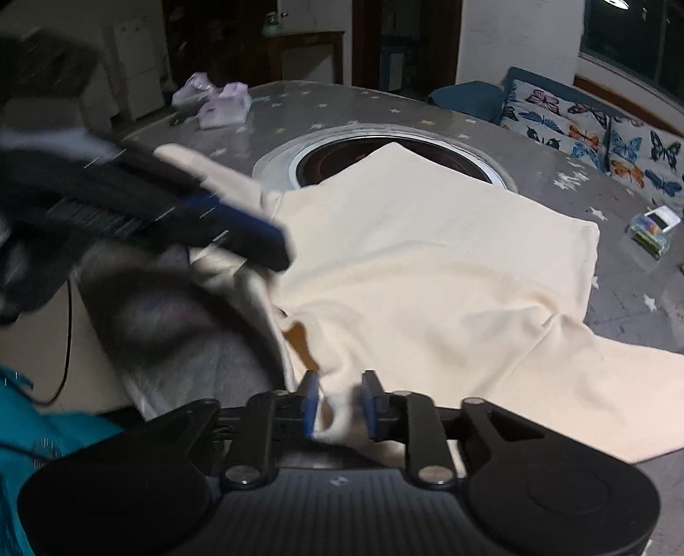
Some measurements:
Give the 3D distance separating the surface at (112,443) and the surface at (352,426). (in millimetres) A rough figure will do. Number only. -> 108
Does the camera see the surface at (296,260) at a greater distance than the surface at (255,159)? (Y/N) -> N
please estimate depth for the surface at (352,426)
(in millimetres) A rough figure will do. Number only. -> 139
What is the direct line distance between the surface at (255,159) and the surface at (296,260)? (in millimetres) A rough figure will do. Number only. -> 223
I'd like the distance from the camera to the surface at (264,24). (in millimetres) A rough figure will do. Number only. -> 2215
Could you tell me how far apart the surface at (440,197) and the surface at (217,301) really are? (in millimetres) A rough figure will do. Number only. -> 237
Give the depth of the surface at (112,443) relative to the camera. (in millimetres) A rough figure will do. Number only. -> 53
